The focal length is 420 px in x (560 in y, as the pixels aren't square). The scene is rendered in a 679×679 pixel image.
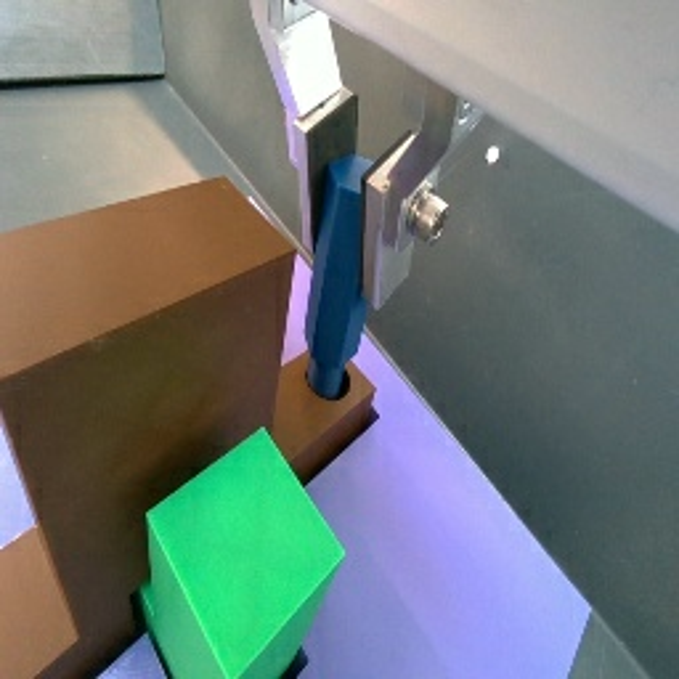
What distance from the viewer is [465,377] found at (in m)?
0.258

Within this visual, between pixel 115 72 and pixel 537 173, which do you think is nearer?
pixel 537 173

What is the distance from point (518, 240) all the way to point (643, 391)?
0.084 metres

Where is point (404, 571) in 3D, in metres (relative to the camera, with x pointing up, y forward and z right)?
(-0.063, 0.149, 0.026)

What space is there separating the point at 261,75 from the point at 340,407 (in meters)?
0.259

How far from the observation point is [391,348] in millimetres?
287

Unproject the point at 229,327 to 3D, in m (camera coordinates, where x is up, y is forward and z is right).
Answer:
(0.002, 0.085, -0.021)

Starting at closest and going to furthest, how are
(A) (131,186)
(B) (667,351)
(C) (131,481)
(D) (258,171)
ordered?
1. (C) (131,481)
2. (B) (667,351)
3. (A) (131,186)
4. (D) (258,171)

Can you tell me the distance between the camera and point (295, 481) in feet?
0.308

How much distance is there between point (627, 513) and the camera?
212 mm

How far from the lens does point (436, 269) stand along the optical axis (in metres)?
0.264

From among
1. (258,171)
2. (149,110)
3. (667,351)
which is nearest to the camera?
(667,351)

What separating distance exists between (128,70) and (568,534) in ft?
1.510

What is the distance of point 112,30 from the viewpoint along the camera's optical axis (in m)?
0.387

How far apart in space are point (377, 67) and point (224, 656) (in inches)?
10.83

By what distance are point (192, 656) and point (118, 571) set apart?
0.028m

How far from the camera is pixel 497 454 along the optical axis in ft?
0.818

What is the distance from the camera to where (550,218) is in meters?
0.222

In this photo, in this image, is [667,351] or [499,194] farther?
[499,194]

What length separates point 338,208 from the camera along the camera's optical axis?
0.442 feet

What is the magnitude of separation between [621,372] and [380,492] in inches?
5.49

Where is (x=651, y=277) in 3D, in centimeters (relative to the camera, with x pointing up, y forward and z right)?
(2.2, 19.8, 15.4)

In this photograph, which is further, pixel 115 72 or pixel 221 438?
pixel 115 72
